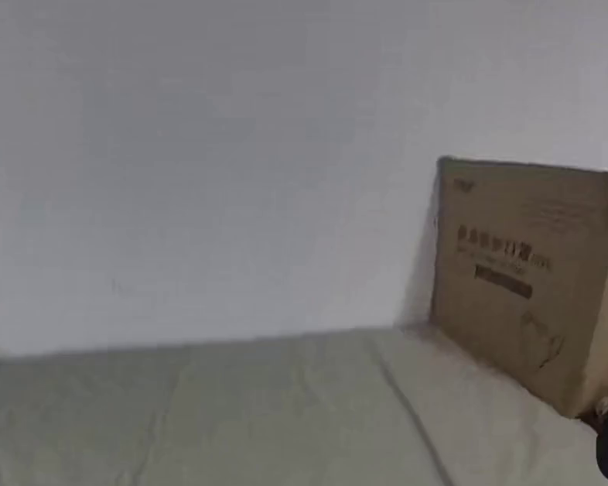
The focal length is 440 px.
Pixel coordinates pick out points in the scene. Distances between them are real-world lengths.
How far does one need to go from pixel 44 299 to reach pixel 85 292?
111 mm

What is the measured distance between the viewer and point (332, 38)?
3.664 ft

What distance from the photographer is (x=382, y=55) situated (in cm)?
117.3

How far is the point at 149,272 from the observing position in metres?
1.048

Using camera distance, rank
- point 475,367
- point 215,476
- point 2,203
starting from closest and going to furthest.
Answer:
point 215,476
point 2,203
point 475,367

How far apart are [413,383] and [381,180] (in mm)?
549

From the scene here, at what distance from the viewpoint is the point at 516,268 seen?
103.0cm

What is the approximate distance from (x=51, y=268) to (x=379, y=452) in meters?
0.857

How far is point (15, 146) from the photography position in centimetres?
88.6

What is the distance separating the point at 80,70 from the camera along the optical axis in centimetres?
91.7

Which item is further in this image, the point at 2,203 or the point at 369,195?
the point at 369,195

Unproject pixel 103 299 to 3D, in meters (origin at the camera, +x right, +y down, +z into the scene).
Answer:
(-0.500, 0.137, 1.016)

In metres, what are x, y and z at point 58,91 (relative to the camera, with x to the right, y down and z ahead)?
(-0.552, -0.387, 0.905)

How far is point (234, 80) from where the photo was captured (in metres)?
1.051

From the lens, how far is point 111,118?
0.961 meters

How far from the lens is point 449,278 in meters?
1.292

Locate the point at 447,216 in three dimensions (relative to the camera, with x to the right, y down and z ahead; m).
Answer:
(0.428, -0.087, 1.295)

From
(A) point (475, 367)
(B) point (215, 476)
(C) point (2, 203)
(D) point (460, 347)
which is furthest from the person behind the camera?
(D) point (460, 347)

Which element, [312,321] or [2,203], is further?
[312,321]

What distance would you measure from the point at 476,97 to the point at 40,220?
1289 millimetres

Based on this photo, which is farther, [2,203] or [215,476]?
[2,203]

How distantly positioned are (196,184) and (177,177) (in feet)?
0.160

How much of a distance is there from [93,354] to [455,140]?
1190 millimetres
